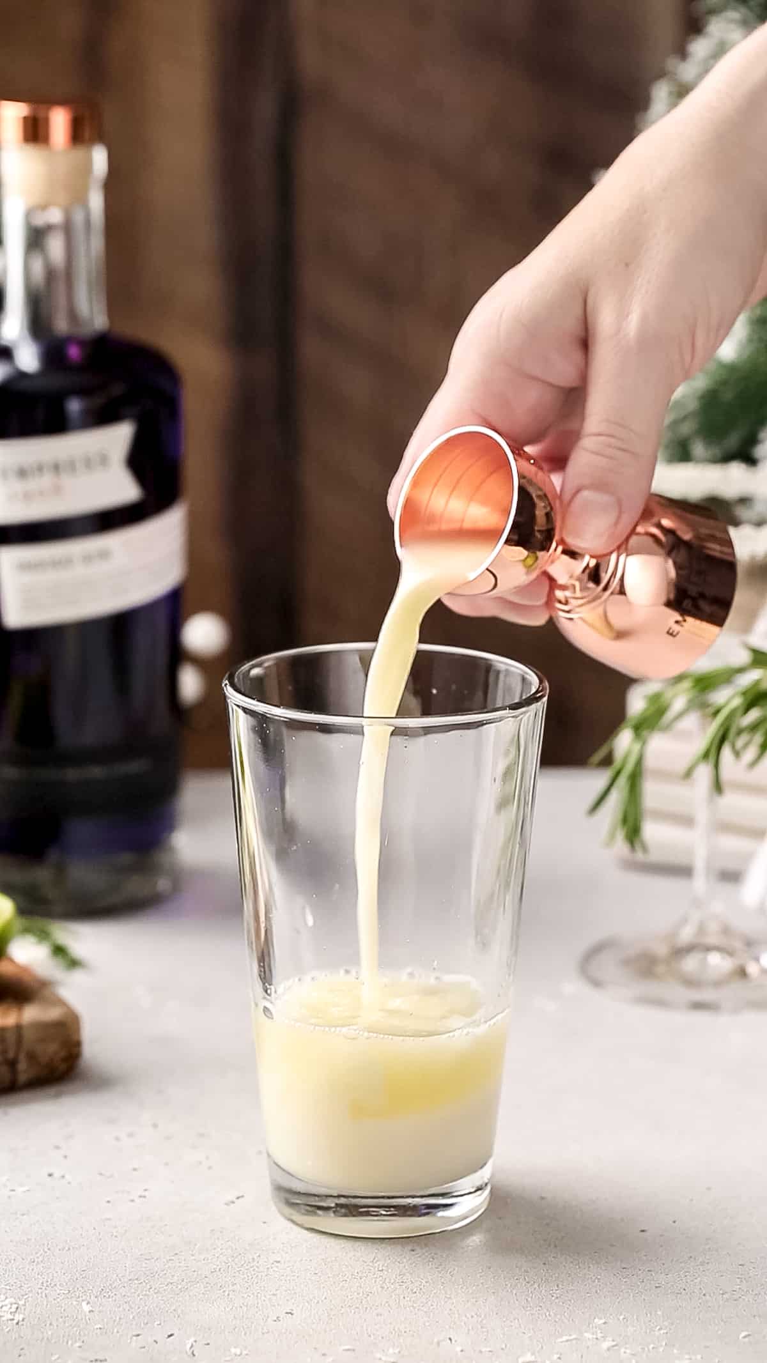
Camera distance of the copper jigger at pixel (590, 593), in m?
about 0.768 m
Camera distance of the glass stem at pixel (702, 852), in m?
about 0.929 m
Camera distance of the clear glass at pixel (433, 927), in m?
about 0.703 m
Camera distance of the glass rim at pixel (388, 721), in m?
about 0.678 m
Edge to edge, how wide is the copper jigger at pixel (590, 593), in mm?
about 45 mm
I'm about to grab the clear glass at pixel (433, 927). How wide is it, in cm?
about 7.2 cm
